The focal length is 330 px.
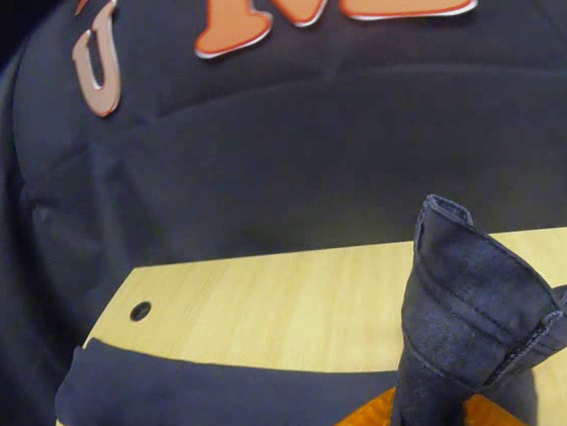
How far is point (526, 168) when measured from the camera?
254 mm

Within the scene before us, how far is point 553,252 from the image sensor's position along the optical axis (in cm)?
23.5

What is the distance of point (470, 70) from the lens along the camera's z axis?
9.09 inches

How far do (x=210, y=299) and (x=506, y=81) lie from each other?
39.2cm

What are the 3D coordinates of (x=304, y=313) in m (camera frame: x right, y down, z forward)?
(0.015, 0.100, 0.279)

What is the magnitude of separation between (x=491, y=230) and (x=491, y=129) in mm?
130

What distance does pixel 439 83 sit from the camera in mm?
247

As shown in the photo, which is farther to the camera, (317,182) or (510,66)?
(317,182)

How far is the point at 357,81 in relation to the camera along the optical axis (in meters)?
0.271

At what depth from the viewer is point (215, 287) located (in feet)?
1.223

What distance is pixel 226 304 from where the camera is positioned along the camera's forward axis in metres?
0.335

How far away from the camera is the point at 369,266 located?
31.2 cm

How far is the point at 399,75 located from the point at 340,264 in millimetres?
219

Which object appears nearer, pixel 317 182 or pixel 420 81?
pixel 420 81

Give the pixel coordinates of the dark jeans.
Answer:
(207,409)

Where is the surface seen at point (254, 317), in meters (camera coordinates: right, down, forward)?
(-0.033, 0.108, 0.298)

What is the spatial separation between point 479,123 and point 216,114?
0.855 ft
